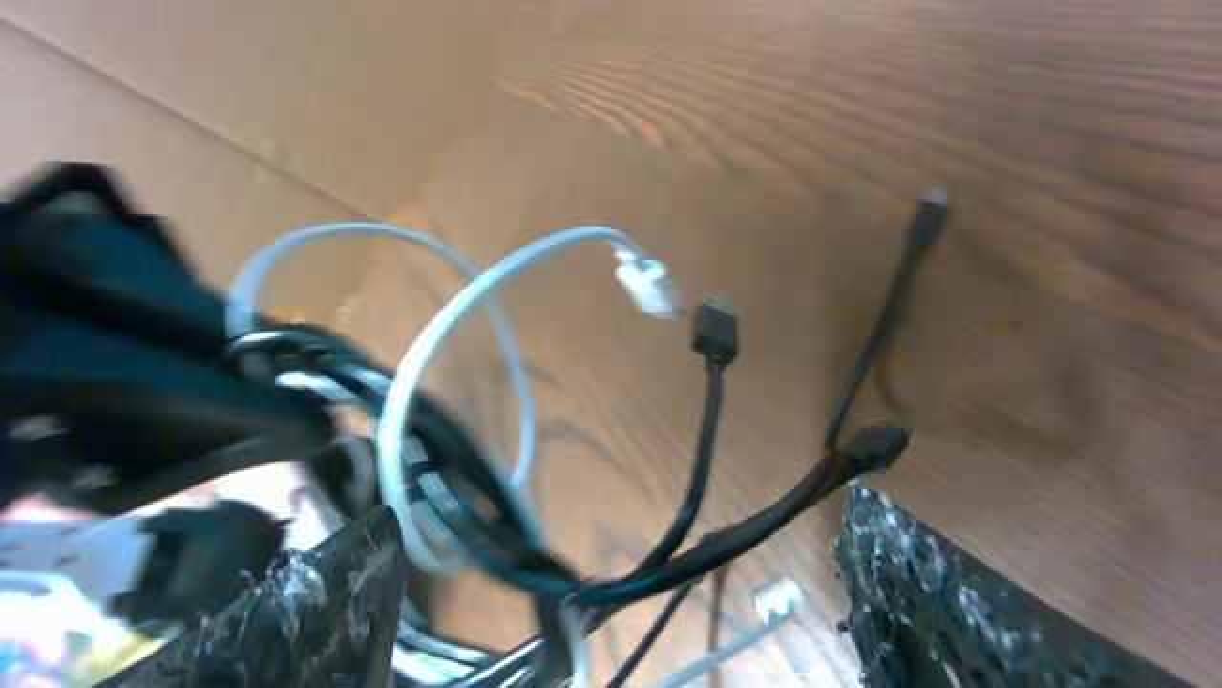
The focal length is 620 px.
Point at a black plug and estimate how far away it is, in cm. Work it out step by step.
Position in the image: (715, 323)
Opposite edges: (714, 363), (717, 300)
Size in the image = sqrt((717 - 714)^2 + (363 - 300)^2) = 63 px
Physical size ≈ 2.0 cm
Distance = focal length * physical size / size in the image = 620 * 2.0 / 63 = 19.7 cm
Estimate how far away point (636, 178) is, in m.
0.479
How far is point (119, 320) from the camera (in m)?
0.145
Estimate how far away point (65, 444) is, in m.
0.147
